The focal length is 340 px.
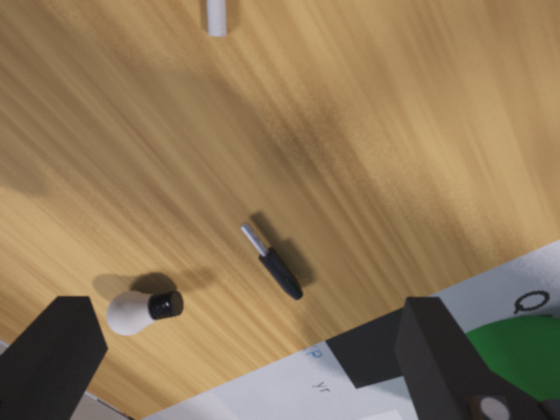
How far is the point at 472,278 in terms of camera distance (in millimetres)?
158

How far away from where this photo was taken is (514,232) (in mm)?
145

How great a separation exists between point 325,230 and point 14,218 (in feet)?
0.446

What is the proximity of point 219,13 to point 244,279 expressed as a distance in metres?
0.110

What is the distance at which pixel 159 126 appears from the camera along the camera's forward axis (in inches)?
4.99

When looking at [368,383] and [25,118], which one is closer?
[25,118]

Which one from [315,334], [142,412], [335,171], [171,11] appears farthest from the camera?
[142,412]

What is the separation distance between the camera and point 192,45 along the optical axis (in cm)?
11.3

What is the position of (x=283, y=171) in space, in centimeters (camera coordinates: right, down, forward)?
(0.2, -1.5, 13.4)

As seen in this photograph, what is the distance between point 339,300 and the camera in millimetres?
166

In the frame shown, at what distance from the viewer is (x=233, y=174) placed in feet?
0.444

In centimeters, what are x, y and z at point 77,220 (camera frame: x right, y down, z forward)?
(-8.9, 0.5, 14.8)

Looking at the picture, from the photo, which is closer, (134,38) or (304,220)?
(134,38)

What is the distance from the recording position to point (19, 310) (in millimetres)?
175

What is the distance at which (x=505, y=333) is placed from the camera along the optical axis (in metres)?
0.164

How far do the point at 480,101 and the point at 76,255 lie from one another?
180 millimetres

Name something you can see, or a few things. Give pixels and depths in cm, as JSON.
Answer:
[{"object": "plug", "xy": [274, 264], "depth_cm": 14.6}, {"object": "bulb", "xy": [142, 310], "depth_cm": 15.2}]

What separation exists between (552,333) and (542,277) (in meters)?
0.027
